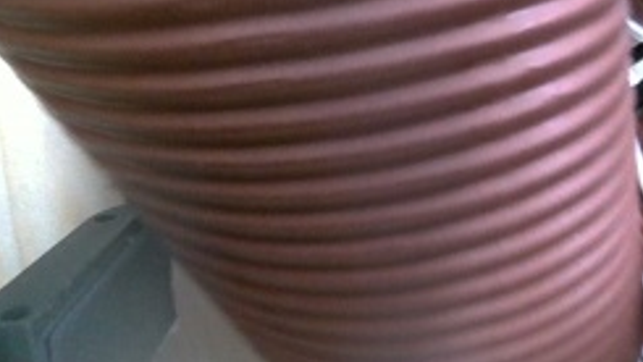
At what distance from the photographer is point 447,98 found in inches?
2.34

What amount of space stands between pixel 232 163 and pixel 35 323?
0.090 ft

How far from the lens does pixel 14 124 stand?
138 millimetres

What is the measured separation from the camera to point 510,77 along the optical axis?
60 mm

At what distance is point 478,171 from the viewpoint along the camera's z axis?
0.210ft

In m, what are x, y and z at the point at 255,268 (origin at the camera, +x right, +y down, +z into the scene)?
(-0.008, 0.012, 0.076)

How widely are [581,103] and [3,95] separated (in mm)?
130

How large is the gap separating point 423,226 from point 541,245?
0.057 feet

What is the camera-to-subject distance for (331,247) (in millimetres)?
69

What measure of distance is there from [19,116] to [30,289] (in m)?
0.084

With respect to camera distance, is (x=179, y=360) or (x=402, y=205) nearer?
(x=402, y=205)

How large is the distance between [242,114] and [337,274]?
2.4 cm

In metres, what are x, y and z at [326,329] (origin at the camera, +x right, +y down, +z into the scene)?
(0.001, 0.020, 0.077)

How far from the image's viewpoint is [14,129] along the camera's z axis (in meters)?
0.137

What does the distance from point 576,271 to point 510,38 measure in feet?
0.117

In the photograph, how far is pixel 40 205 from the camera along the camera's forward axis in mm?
131

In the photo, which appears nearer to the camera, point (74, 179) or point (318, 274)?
point (318, 274)

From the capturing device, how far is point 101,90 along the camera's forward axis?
0.213 ft

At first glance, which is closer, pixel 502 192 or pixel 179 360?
pixel 502 192

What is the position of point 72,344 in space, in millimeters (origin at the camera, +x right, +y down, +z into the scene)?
(-29, 19, 68)

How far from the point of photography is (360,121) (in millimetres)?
60
